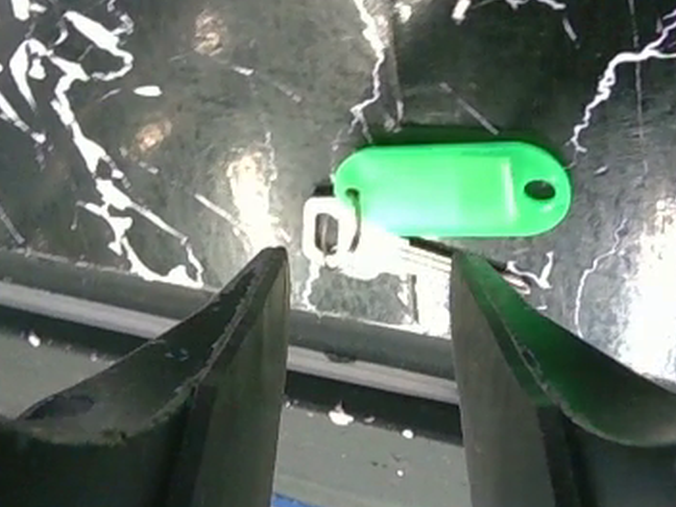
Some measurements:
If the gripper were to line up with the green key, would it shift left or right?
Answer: right
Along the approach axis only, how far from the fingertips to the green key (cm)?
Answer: 1.2 cm
